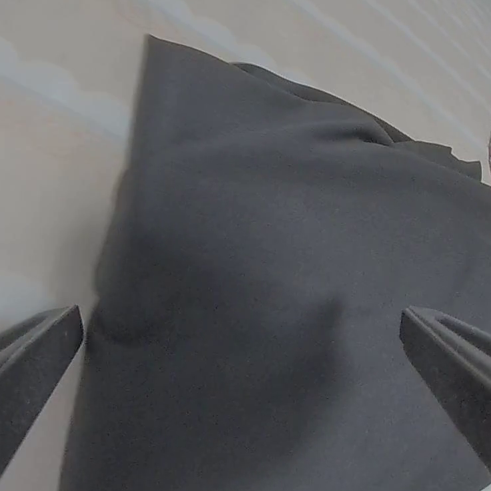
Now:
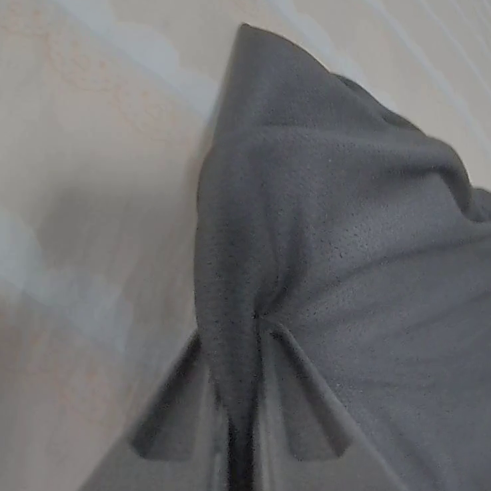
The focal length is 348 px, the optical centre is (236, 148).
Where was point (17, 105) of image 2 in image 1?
out of view
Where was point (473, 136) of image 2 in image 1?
[410, 94]
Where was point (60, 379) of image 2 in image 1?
hidden
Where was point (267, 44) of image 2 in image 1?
[156, 53]
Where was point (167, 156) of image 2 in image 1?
[76, 169]
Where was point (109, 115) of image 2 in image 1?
[21, 143]
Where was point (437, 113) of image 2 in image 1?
[362, 79]
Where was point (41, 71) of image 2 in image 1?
out of view
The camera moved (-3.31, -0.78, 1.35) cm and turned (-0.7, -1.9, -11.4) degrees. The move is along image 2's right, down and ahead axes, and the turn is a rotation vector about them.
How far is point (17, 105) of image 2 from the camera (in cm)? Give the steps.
In image 1: out of view, so can't triangulate
Depth ≈ 9.0 cm
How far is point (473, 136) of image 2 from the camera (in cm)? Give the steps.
In image 1: (410, 94)
Lens distortion: too large to triangulate
Depth ≈ 24.6 cm
